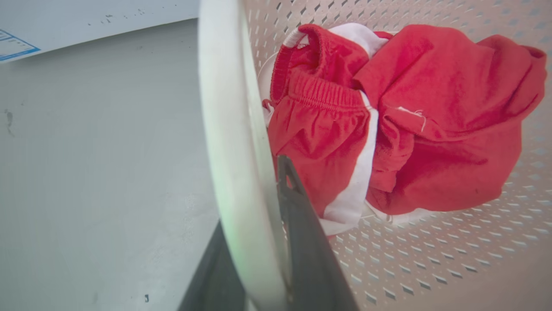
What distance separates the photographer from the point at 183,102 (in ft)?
1.095

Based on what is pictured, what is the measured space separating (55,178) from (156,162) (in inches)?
6.03

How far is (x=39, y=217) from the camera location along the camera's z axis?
303mm

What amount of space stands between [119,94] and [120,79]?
0.024 meters

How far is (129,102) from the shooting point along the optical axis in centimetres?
32.3

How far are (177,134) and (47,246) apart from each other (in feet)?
0.864

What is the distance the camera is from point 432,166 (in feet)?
0.678

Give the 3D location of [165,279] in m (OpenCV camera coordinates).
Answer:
(-0.172, 0.204, 0.325)

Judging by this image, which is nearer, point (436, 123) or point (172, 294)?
point (436, 123)

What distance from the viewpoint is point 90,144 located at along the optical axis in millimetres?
315

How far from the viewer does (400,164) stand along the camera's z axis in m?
0.201

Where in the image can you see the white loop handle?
(224,129)

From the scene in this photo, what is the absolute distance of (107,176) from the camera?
31.8 centimetres

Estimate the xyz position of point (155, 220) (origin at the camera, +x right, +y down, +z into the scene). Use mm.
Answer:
(-186, 112, 326)

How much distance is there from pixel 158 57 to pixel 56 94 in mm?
164

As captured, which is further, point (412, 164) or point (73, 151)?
point (73, 151)

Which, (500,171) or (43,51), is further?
(43,51)

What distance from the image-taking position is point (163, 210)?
0.328m

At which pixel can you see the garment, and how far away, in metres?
[409, 120], 0.192 metres
